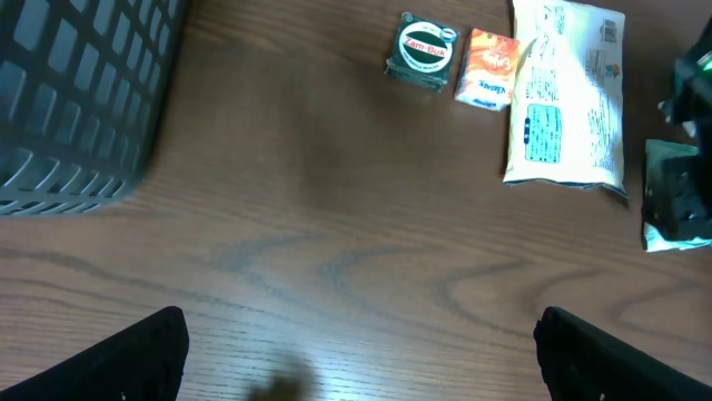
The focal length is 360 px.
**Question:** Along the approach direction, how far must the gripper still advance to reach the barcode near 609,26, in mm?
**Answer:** 351 mm

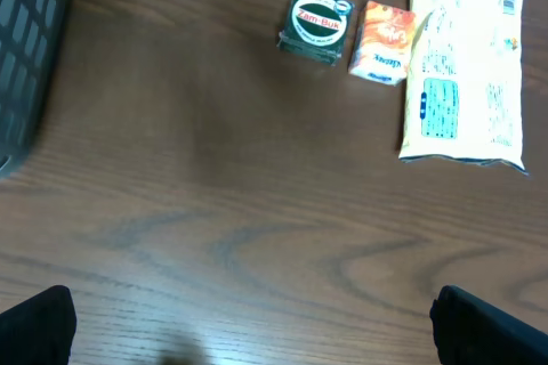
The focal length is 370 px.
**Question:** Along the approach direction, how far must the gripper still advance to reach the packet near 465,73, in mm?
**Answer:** 301 mm

